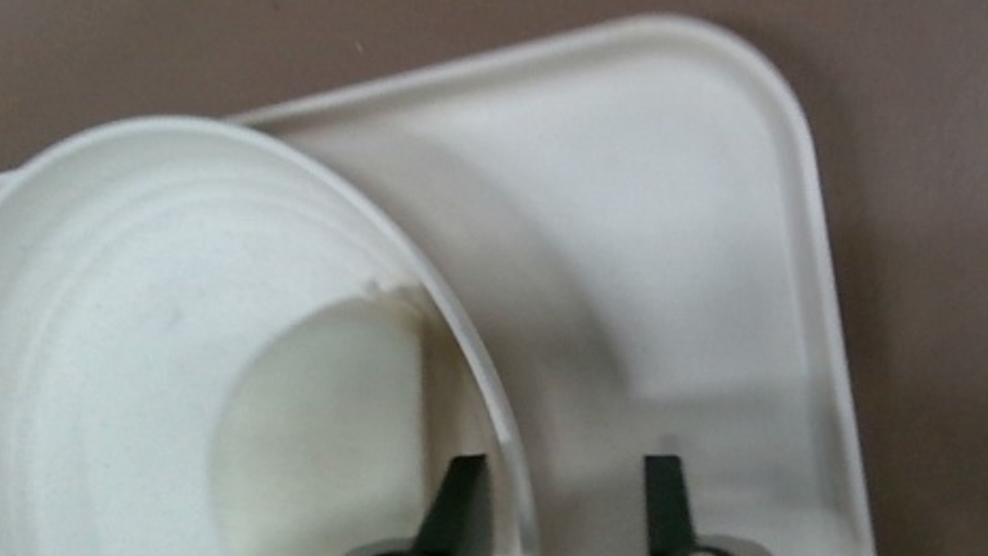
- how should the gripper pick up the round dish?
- pinch it by the rim
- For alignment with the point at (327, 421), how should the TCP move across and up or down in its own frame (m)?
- left: 0.058 m, up: 0.004 m
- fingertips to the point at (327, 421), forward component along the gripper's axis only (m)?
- 0.031 m
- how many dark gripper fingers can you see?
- two
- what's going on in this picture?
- a round white dish with a pale, smooth object in it sits overlapping an off-white tray with rounded corners on a brown surface, with two dark gripper fingers at the bottom.
